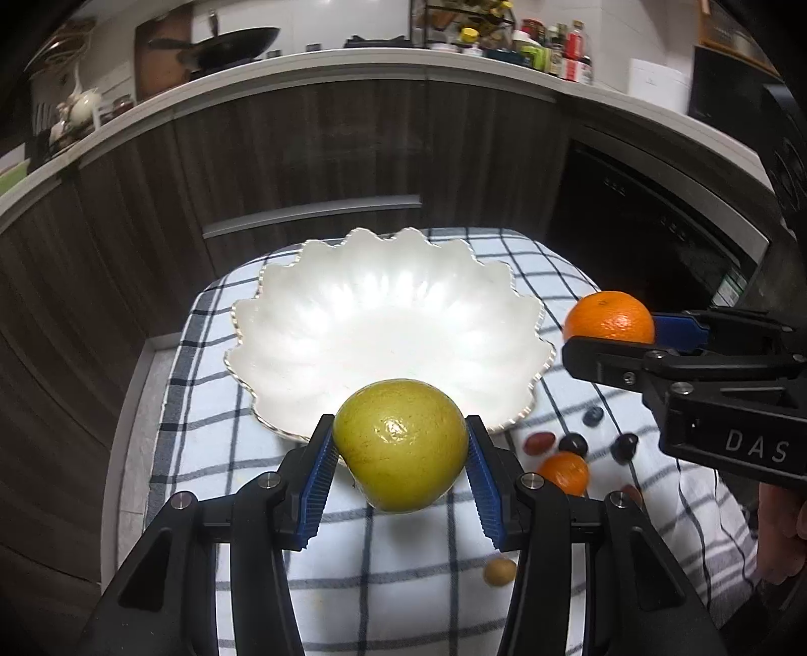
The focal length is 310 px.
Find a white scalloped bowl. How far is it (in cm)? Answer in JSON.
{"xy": [384, 323], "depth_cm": 33.4}
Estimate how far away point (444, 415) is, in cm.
9.6
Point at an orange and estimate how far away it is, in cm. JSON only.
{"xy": [609, 318], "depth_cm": 11.0}
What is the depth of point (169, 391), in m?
0.254
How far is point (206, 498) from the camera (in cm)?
19.6
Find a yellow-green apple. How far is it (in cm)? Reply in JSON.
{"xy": [400, 444], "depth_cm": 8.6}
